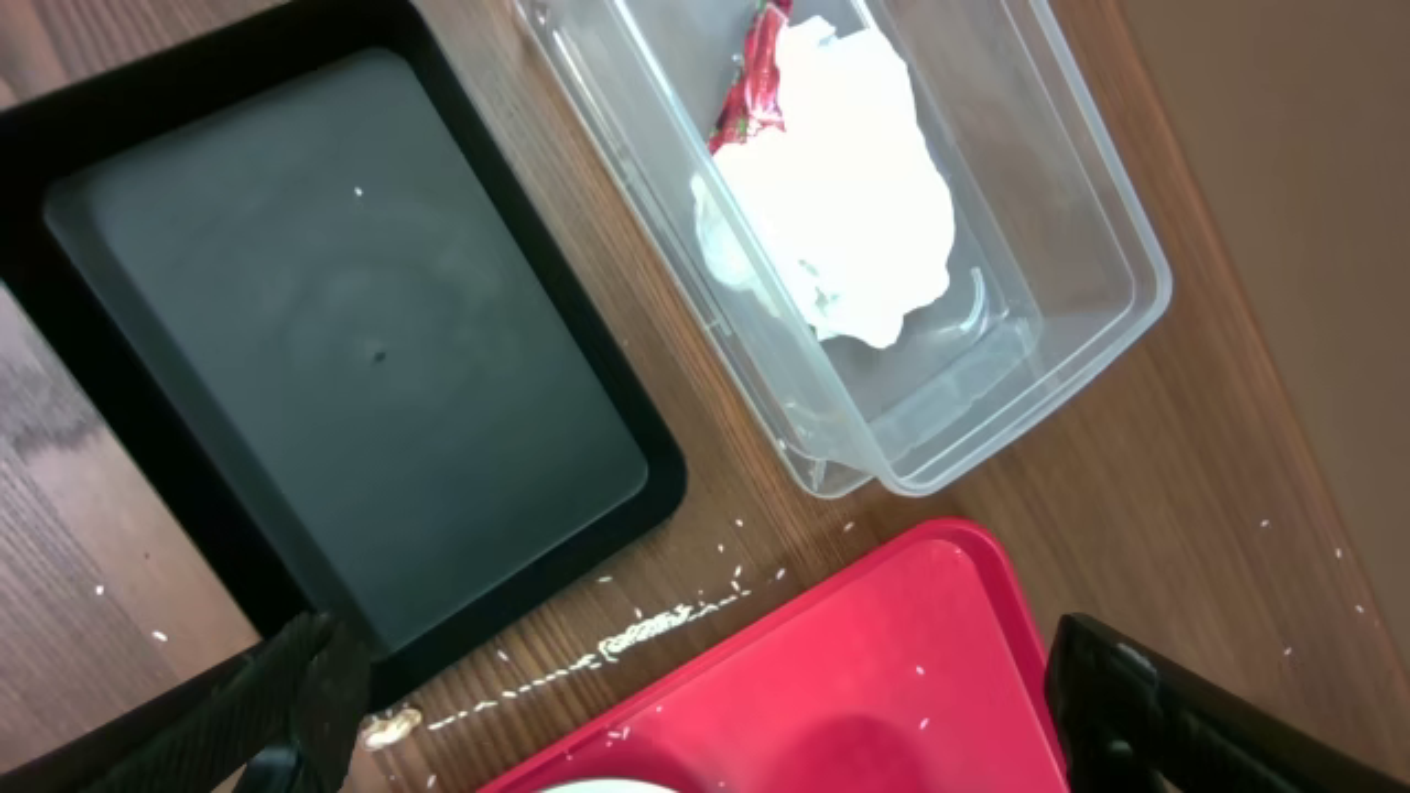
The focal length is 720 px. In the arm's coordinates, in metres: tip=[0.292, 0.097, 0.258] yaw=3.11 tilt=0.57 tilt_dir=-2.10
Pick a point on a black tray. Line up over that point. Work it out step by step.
Black tray: pixel (384, 419)
Where the gripper would land: (539, 486)
Gap right in the picture ≈ -0.071 m
Gap up in the picture ≈ 0.031 m
Picture right, in the arm's axes = (cos(yaw), sin(yaw)) = (cos(3.11), sin(3.11)) = (-1.000, 0.032)
Picture up, in the arm's axes = (-sin(yaw), cos(yaw)) = (-0.032, -1.000)
Move = gap right × picture right + gap up × picture up = -0.071 × (-1.000, 0.032) + 0.031 × (-0.032, -1.000) = (0.070, -0.033) m
Target = tip + move = (0.292, 0.097) + (0.070, -0.033) = (0.362, 0.064) m
Distance to move = √(0.070² + (-0.033)²) = 0.077 m
Lined up before the move (within 0.02 m)? 0.077 ≥ 0.02, so no
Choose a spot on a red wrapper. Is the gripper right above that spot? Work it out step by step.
Red wrapper: pixel (752, 113)
Where the gripper would land: (539, 486)
Gap right in the picture ≈ 0.099 m
Gap up in the picture ≈ 0.188 m
Picture right, in the arm's axes = (cos(yaw), sin(yaw)) = (cos(3.11), sin(3.11)) = (-1.000, 0.032)
Picture up, in the arm's axes = (-sin(yaw), cos(yaw)) = (-0.032, -1.000)
Move = gap right × picture right + gap up × picture up = 0.099 × (-1.000, 0.032) + 0.188 × (-0.032, -1.000) = (-0.105, -0.185) m
Target = tip + move = (0.292, 0.097) + (-0.105, -0.185) = (0.187, -0.088) m
Distance to move = √((-0.105)² + (-0.185)²) = 0.213 m
Lined up (within 0.02 m)? 0.213 ≥ 0.02, so no
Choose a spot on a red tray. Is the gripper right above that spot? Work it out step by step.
Red tray: pixel (869, 692)
Where the gripper would land: (539, 486)
Gap right in the picture ≈ 0.185 m
Gap up in the picture ≈ -0.119 m
Picture right, in the arm's axes = (cos(yaw), sin(yaw)) = (cos(3.11), sin(3.11)) = (-1.000, 0.032)
Picture up, in the arm's axes = (-sin(yaw), cos(yaw)) = (-0.032, -1.000)
Move = gap right × picture right + gap up × picture up = 0.185 × (-1.000, 0.032) + (-0.119) × (-0.032, -1.000) = (-0.181, 0.125) m
Target = tip + move = (0.292, 0.097) + (-0.181, 0.125) = (0.111, 0.222) m
Distance to move = √((-0.181)² + 0.125²) = 0.220 m
Lined up (within 0.02 m)? 0.220 ≥ 0.02, so no
